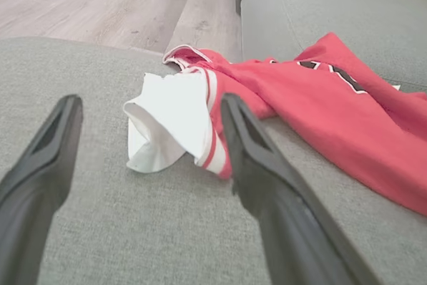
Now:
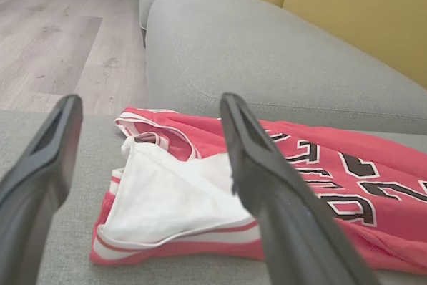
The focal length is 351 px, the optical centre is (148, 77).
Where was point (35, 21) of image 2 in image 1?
out of view
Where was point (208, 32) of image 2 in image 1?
out of view
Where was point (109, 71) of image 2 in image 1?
[200, 33]
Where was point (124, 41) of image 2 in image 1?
[217, 5]
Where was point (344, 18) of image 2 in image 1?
out of view
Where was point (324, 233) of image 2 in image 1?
on the gripper
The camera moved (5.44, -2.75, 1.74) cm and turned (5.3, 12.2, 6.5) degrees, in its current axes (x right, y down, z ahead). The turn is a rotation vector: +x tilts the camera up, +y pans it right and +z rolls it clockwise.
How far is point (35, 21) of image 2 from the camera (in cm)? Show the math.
In image 1: out of view, so can't triangulate
Depth ≈ 206.6 cm
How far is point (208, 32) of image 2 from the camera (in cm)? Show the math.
In image 1: out of view, so can't triangulate
Depth ≈ 88.4 cm
